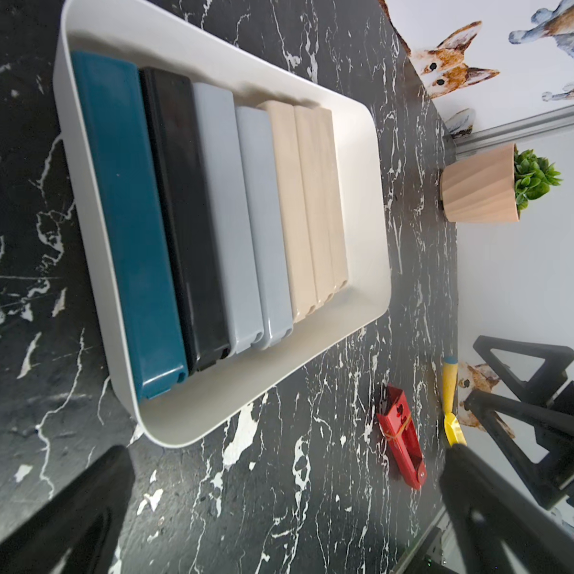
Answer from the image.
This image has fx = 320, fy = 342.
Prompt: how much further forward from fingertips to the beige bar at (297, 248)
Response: Around 0.143 m to go.

